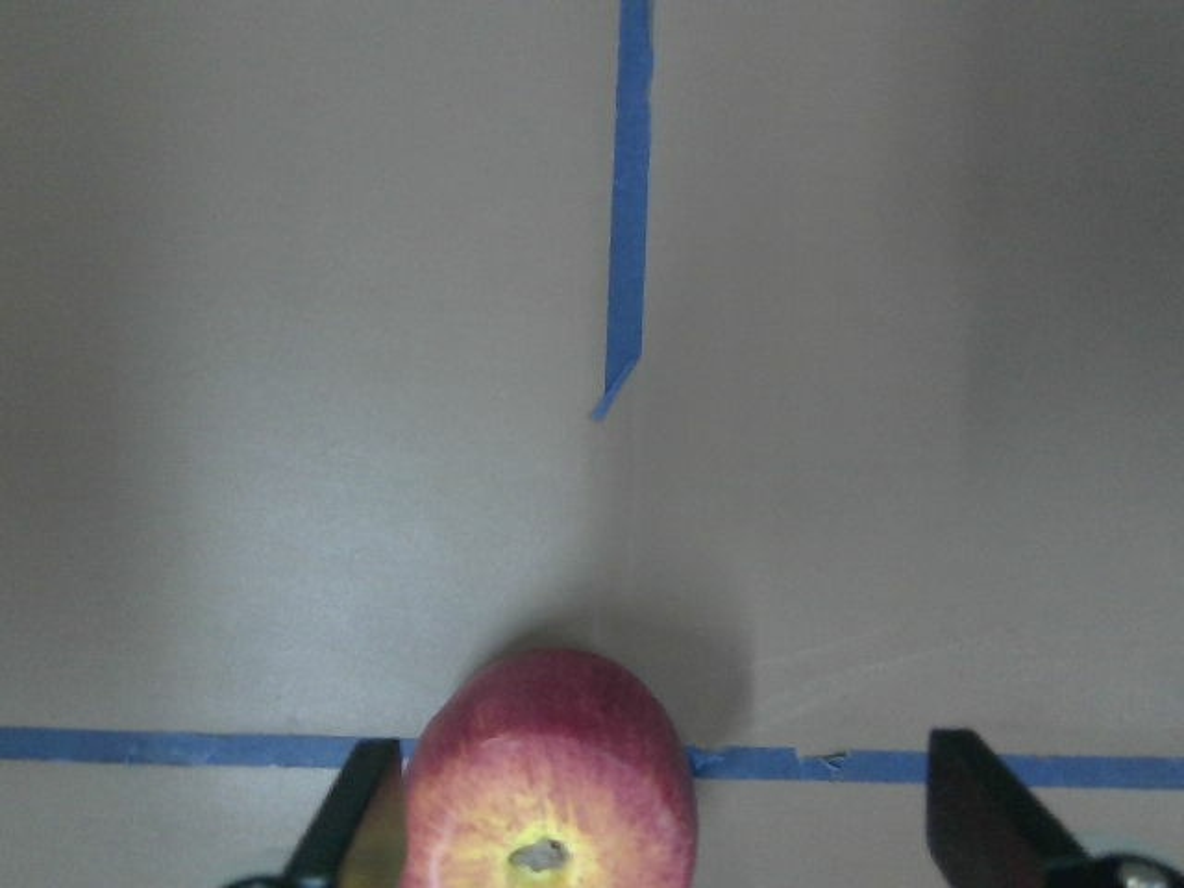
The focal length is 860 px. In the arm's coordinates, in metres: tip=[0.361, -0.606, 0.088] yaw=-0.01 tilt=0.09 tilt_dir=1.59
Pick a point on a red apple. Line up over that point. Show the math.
Red apple: pixel (552, 779)
Where the gripper would land: (639, 638)
Gap right in the picture ≈ -0.023 m
Gap up in the picture ≈ -0.018 m
Picture right, in the arm's axes = (cos(yaw), sin(yaw)) = (cos(-0.01), sin(-0.01)) = (1.000, -0.010)
Picture up, in the arm's axes = (-sin(yaw), cos(yaw)) = (0.010, 1.000)
Move = gap right × picture right + gap up × picture up = -0.023 × (1.000, -0.010) + (-0.018) × (0.010, 1.000) = (-0.023, -0.018) m
Goal = tip + move = (0.361, -0.606) + (-0.023, -0.018) = (0.338, -0.624) m
Length of the move = √((-0.023)² + (-0.018)²) = 0.029 m
Lined up to begin with (within 0.02 m)? 0.029 ≥ 0.02, so no
